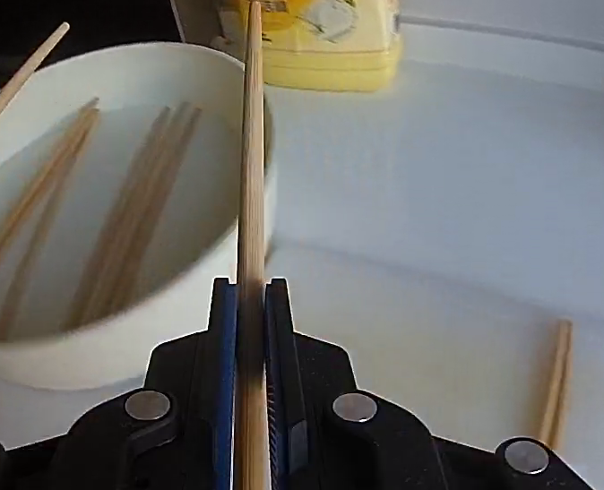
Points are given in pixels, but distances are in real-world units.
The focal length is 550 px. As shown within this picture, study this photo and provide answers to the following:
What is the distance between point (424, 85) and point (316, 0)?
4.93 inches

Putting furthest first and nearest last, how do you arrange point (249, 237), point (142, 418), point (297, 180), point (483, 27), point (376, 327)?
point (483, 27), point (297, 180), point (376, 327), point (249, 237), point (142, 418)

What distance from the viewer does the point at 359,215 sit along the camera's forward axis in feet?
1.214

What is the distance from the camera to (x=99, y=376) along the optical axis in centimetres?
28.0

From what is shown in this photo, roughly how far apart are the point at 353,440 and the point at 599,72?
462mm

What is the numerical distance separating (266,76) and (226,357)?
1.377 feet

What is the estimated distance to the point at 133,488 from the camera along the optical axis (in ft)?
0.214

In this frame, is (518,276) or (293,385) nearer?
(293,385)

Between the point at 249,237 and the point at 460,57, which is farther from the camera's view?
the point at 460,57

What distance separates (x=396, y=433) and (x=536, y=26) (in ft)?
1.490

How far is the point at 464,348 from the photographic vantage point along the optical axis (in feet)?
0.940

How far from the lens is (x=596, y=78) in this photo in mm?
423

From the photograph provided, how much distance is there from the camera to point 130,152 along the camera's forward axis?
41.0 cm

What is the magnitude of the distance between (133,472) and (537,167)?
37.8 cm

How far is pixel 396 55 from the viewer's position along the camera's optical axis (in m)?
0.439

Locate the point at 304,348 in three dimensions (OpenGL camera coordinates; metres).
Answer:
(0.001, -0.018, -0.097)

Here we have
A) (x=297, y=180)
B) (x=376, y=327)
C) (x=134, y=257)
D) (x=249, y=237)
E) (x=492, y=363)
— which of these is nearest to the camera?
(x=249, y=237)

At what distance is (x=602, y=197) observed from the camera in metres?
0.352

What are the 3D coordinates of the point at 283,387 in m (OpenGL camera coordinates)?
(-0.003, -0.023, -0.085)

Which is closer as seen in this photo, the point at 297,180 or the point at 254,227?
the point at 254,227

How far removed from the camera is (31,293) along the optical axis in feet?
1.077

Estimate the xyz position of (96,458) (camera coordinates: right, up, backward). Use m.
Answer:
(-0.026, -0.029, -0.065)

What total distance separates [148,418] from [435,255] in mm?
286
